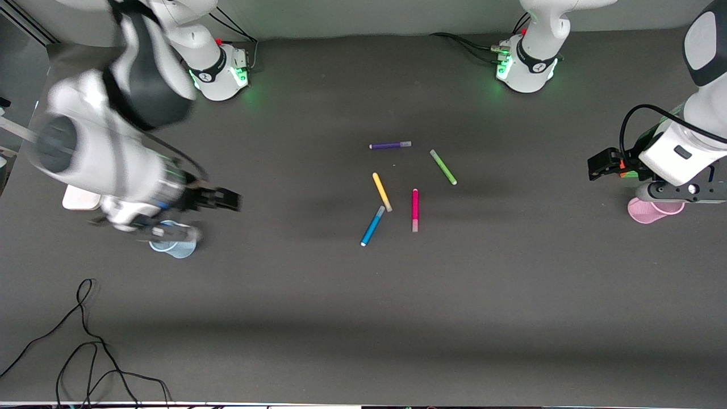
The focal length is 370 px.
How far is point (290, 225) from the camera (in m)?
1.104
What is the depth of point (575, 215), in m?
1.073
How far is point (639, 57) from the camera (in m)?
1.262
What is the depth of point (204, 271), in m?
1.059
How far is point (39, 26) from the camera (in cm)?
129.5
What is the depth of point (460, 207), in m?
1.098
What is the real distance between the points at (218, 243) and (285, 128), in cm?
42.5
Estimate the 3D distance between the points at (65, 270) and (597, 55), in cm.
182.8
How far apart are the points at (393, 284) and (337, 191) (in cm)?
32.5
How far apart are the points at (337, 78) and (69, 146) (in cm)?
95.3
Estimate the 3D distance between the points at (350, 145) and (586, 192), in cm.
72.4
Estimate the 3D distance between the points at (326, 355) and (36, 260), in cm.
91.3
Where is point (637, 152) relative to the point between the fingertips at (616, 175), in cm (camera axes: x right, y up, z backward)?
-4.3, 2.8, 11.2
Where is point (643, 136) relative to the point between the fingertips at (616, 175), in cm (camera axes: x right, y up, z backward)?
-3.6, 5.3, 11.5
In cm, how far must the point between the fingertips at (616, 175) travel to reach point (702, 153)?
21.5
